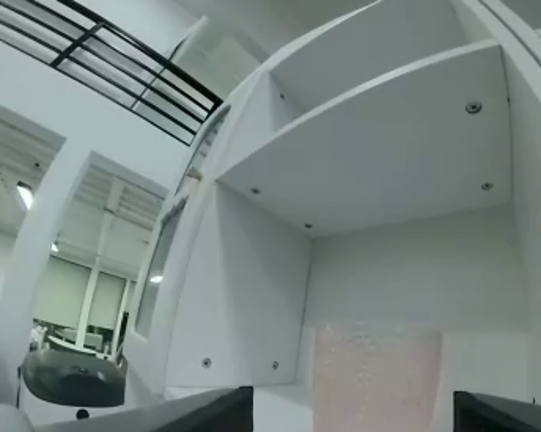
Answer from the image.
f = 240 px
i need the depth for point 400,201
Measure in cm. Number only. 32.5
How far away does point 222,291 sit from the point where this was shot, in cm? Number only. 35.5
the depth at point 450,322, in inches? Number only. 9.0
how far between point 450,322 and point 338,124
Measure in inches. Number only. 11.3
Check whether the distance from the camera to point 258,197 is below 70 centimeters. Yes
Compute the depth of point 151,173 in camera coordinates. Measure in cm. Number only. 196.3
